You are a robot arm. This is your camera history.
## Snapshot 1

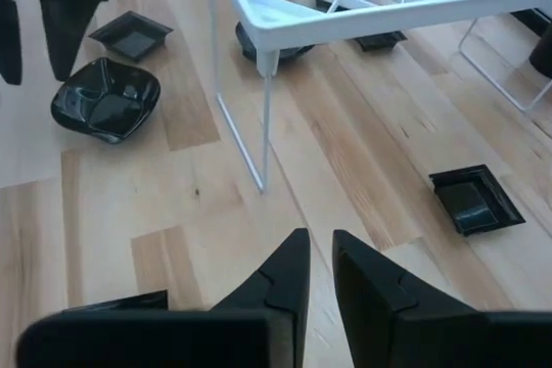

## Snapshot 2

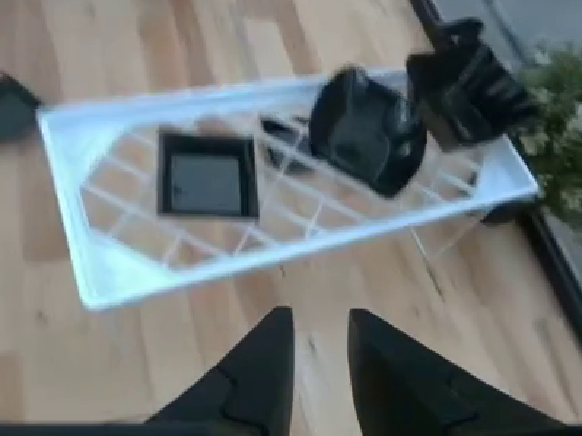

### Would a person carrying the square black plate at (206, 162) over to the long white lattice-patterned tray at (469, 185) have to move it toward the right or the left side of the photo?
right

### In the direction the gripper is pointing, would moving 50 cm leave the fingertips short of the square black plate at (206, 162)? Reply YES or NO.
NO

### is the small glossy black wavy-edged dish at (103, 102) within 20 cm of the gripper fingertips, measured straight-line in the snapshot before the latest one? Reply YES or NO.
NO

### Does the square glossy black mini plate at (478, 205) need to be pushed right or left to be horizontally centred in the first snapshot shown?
left

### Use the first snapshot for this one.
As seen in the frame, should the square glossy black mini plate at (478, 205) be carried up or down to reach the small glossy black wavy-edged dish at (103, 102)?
up

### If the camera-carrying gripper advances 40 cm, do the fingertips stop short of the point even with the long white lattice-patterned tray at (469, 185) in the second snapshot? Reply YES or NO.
NO

